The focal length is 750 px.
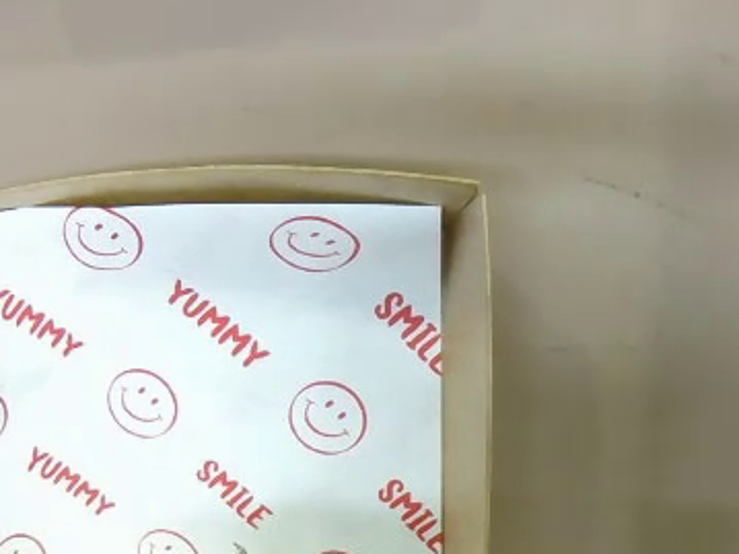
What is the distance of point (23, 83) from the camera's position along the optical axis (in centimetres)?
16.5

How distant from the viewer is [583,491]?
0.513 ft

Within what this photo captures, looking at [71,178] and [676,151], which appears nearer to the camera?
[676,151]

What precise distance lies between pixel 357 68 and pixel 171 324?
0.220ft

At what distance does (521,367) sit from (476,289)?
19mm

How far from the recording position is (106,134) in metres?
0.163

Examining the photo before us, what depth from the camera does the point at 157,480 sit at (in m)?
0.173

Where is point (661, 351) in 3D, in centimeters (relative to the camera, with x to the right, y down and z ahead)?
(6.1, 1.5, 14.8)

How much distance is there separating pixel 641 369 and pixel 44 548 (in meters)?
0.155

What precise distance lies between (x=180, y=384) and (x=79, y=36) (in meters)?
0.084

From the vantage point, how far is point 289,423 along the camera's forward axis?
16.6 centimetres

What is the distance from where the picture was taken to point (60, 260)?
0.154 m

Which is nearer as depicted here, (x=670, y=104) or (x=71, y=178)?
(x=670, y=104)

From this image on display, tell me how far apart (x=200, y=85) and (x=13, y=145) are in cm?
5.2

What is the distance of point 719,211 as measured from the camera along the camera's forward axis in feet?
0.462

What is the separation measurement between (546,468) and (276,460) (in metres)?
0.062

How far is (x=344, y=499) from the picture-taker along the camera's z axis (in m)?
0.168

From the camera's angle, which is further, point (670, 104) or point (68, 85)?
point (68, 85)

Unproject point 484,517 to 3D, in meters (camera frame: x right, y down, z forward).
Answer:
(0.026, 0.054, 0.161)

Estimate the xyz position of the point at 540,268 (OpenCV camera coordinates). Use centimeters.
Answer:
(3.5, -0.2, 15.0)

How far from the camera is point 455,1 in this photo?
144 millimetres
